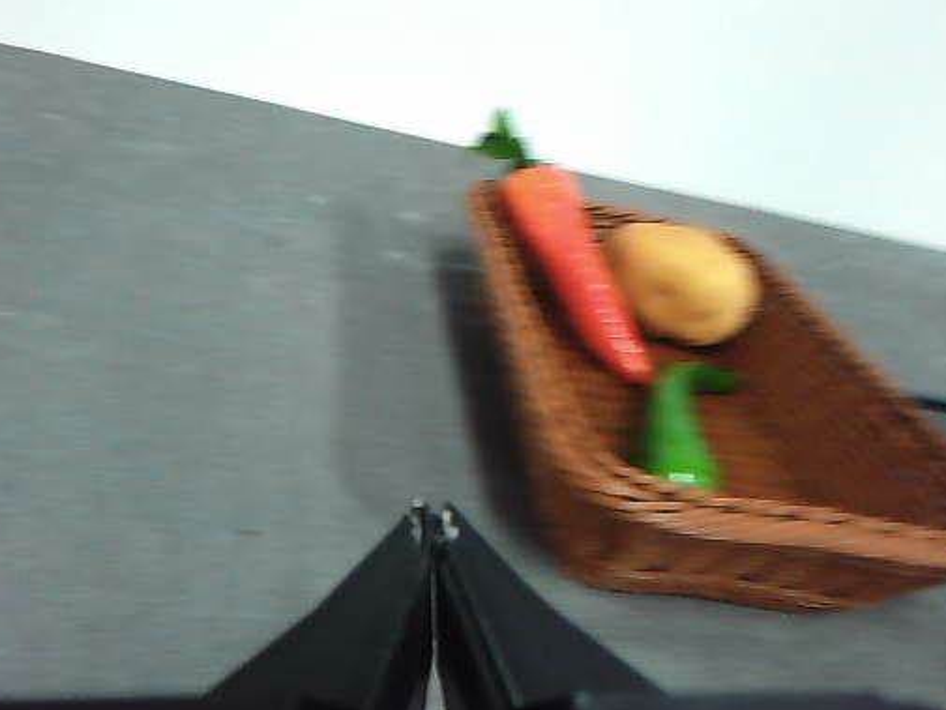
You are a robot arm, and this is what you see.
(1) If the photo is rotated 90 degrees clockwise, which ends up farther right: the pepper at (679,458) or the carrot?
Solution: the carrot
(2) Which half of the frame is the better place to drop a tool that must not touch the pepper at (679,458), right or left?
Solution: left
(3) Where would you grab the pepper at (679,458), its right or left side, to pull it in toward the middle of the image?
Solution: left
